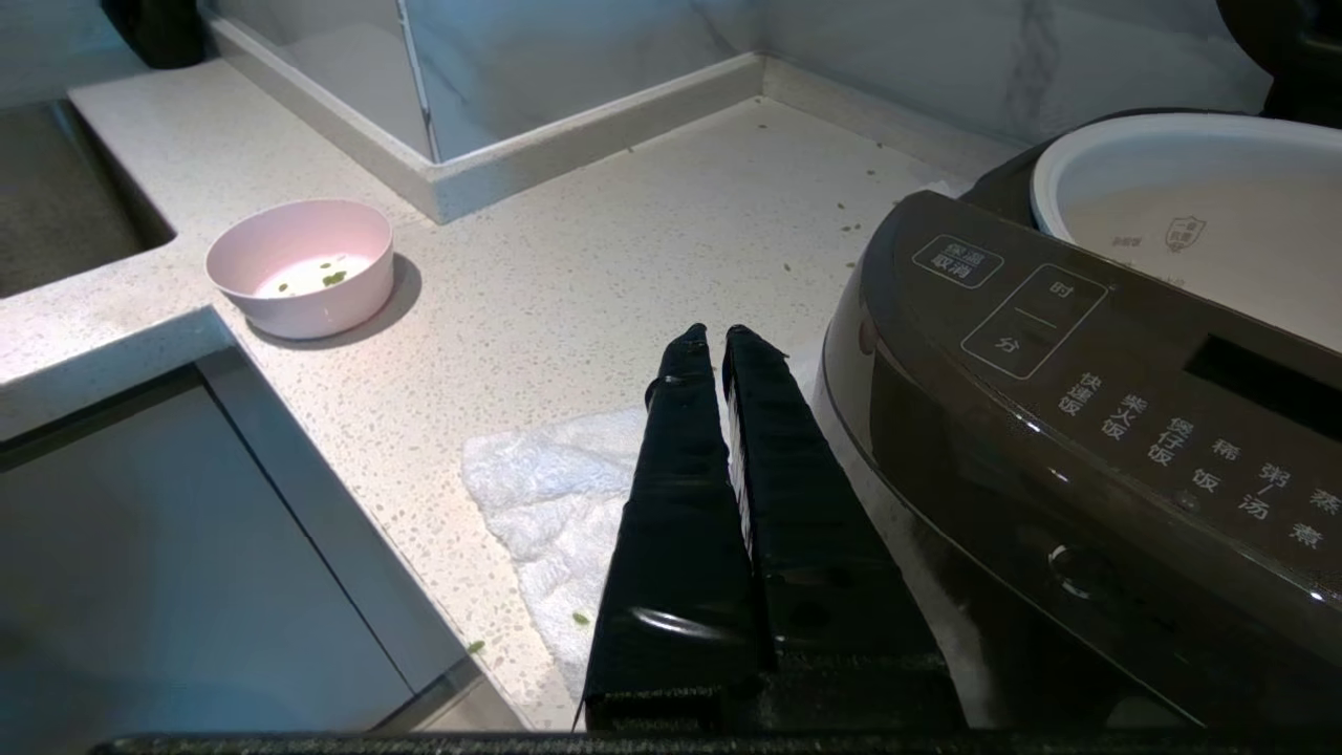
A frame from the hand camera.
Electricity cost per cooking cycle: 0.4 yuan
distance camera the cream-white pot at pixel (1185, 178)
Around 0.342 metres
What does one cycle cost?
One cooking cycle costs 0.4 yuan.
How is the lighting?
The light is uneven, with a bright patch on the left of the counter and dimmer areas elsewhere.
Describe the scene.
A gripper with black-wrapped fingers reaches over a pale speckled kitchen counter. A pink bowl sits on the left, a white cloth lies near the gripper, and a dark rice cooker with Chinese labels stands on the right. Small green bits are scattered on the counter and in the bowl.
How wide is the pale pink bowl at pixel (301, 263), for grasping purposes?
Around 0.115 metres
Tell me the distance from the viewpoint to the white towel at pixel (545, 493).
Around 0.351 metres
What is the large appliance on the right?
It is a dark brown rice cooker.
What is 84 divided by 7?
12
